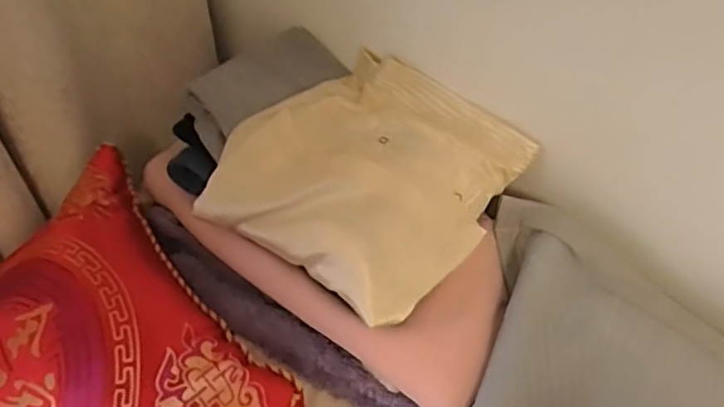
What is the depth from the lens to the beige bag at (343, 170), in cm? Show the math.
Edge pixels: (238, 124), (459, 266)
Physical size parallel to the image plane: about 26.0 cm
Apparent size = sqrt((459 - 238)^2 + (266 - 124)^2) = 263 px
Focal length: about 640 px
Distance from the camera = focal length * physical size / apparent size = 640 * 26.0 / 263 = 63.3 cm
